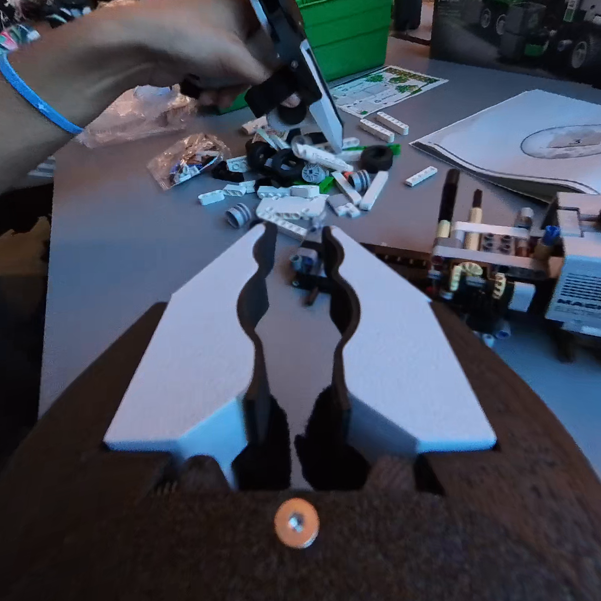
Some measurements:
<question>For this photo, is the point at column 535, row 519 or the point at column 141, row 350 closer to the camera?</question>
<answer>the point at column 535, row 519</answer>
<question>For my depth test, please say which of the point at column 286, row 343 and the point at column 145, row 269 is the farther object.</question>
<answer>the point at column 145, row 269</answer>
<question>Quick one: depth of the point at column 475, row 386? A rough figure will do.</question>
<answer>7 cm</answer>
